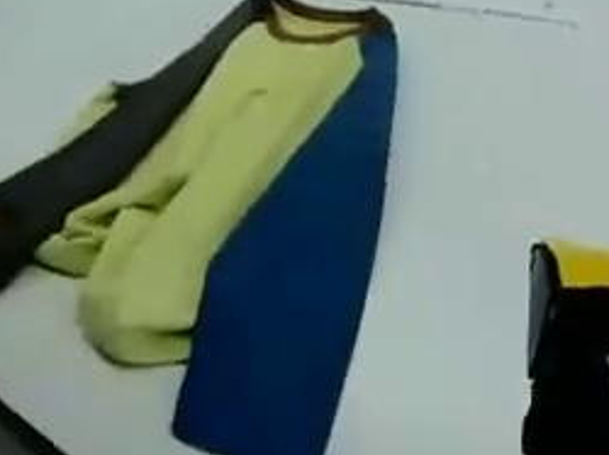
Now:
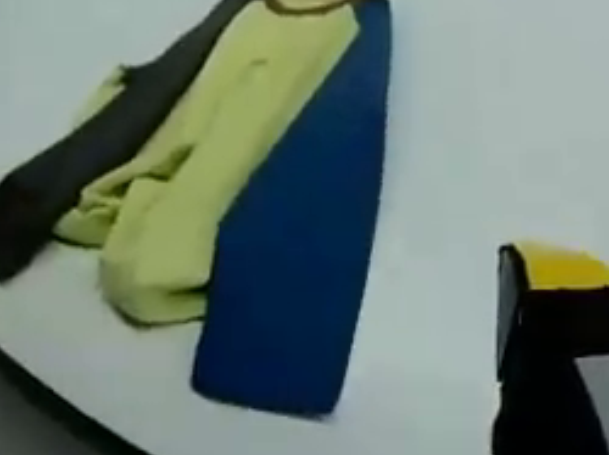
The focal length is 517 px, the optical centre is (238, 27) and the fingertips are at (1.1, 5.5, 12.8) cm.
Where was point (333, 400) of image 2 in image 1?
out of view
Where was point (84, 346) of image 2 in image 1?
[61, 382]
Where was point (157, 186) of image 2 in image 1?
[145, 217]
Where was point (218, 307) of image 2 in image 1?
[203, 351]
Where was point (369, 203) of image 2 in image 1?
[365, 248]
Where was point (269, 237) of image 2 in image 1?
[261, 279]
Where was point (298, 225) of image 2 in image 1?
[291, 270]
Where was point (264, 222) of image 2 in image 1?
[256, 263]
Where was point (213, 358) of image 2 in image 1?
[196, 405]
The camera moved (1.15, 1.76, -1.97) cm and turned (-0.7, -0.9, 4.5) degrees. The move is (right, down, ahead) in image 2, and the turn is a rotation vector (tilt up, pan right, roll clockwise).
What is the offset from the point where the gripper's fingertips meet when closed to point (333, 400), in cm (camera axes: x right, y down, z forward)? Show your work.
Match in image 1: out of view, so can't triangulate
Depth by eye ≈ 21.6 cm
Right of the camera ≈ 5.0 cm
Down from the camera ≈ 19.7 cm
From the fingertips = (right, down, depth) − fingertips = (5.0, 19.7, 21.6) − (1.1, 5.5, 12.8) = (3.9, 14.2, 8.8) cm
Between the fingers? no
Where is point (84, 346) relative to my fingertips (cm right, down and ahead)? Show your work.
Match in image 1: (61, 382)
Lens distortion: too large to triangulate
Depth by eye ≈ 28.0 cm
Right of the camera ≈ -10.1 cm
Down from the camera ≈ 20.9 cm
From the fingertips = (right, down, depth) − fingertips = (-10.1, 20.9, 28.0) − (1.1, 5.5, 12.8) = (-11.2, 15.4, 15.2) cm
Between the fingers? no
